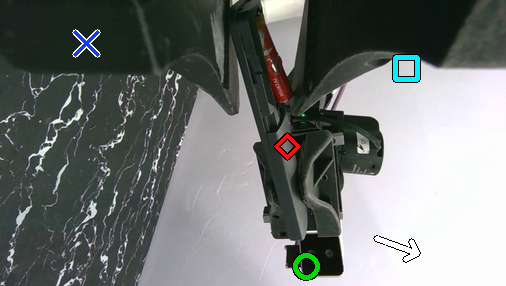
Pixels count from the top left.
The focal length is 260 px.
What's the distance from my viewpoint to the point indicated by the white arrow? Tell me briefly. About 60.6 centimeters from the camera.
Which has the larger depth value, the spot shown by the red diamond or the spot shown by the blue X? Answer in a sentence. It's the spot shown by the red diamond.
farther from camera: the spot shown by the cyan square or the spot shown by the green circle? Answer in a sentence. The spot shown by the cyan square is the more distant one.
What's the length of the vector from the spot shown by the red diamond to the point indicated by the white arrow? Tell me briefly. Approximately 64.8 centimeters.
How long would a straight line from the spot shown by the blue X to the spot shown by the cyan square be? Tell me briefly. Around 80.2 centimeters, point to point.
